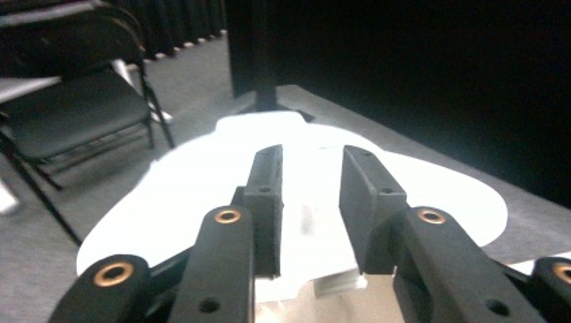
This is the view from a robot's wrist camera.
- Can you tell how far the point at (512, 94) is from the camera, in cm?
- About 100.4 cm
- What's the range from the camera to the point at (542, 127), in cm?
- About 100.1 cm
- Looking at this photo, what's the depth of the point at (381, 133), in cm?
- About 139.4 cm
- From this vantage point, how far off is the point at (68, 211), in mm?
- About 1165 mm
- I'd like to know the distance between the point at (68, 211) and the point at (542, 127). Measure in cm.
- About 179.6 cm
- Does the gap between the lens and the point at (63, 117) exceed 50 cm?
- Yep
